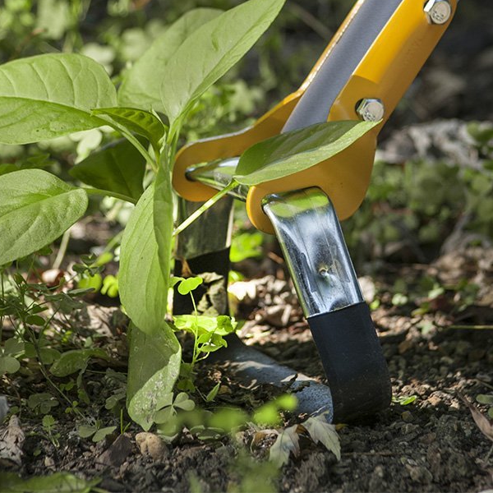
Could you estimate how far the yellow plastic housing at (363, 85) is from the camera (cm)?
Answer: Roughly 59.5 cm.
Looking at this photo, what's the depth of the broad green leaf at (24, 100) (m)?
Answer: Roughly 0.577 m.
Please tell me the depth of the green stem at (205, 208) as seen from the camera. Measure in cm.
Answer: Roughly 57.8 cm.
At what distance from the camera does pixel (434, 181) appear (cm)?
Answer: Roughly 79.4 cm.
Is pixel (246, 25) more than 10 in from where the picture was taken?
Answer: Yep.
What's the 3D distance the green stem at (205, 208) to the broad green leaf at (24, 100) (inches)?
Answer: Roughly 3.4 in.
